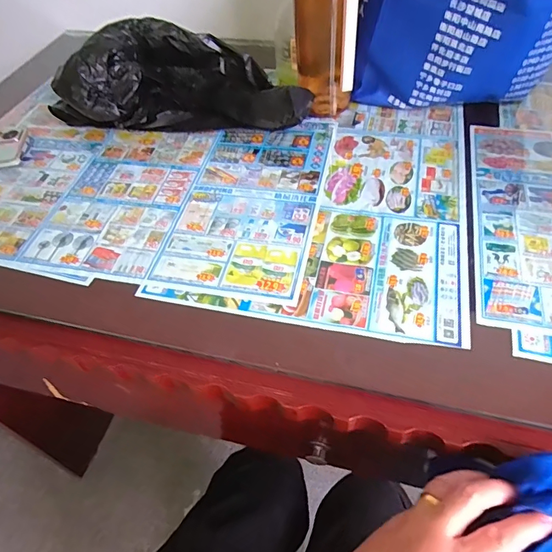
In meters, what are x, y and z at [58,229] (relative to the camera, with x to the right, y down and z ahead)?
(-0.237, -0.051, 0.482)

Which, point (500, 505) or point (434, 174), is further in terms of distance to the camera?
point (434, 174)

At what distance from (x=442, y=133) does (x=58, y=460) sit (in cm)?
103.3

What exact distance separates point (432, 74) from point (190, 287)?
1.250 ft

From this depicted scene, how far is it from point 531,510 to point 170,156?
1.638 ft

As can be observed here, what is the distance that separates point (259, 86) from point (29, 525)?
105.9 centimetres

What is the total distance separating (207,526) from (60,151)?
1.646 feet

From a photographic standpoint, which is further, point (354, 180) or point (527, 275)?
point (354, 180)

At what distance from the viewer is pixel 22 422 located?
0.885 meters

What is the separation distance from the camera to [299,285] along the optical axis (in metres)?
0.407

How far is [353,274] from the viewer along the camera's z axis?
1.349 feet

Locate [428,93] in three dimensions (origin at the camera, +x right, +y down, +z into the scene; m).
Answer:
(0.188, -0.224, 0.545)

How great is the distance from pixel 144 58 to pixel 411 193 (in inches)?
15.59

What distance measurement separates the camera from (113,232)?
1.550 feet

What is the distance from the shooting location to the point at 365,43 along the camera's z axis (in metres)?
0.541

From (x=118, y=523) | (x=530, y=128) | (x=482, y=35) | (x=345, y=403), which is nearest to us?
(x=345, y=403)

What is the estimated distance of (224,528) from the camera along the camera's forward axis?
49.3cm

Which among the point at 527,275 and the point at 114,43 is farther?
the point at 114,43

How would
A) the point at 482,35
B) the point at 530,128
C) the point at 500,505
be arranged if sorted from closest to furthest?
the point at 500,505 < the point at 482,35 < the point at 530,128

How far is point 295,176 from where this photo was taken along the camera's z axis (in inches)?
20.07

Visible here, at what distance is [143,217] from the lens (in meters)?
0.485

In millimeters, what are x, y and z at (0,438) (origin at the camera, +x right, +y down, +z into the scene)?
(-737, 434, 1186)

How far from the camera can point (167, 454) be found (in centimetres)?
100.3
